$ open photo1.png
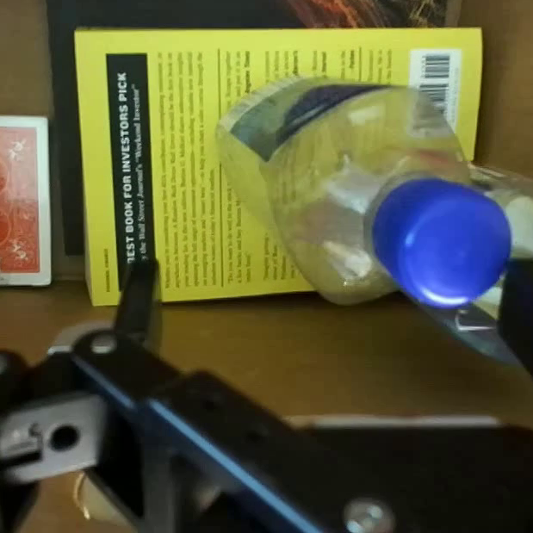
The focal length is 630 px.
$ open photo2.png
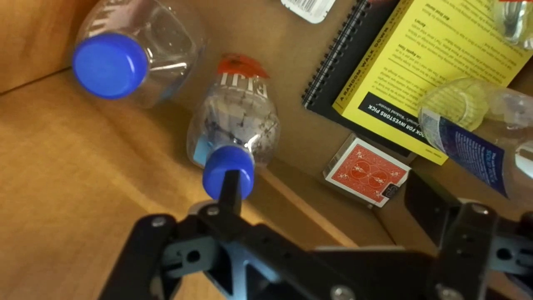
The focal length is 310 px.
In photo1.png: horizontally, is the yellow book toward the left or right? left
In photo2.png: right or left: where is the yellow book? right
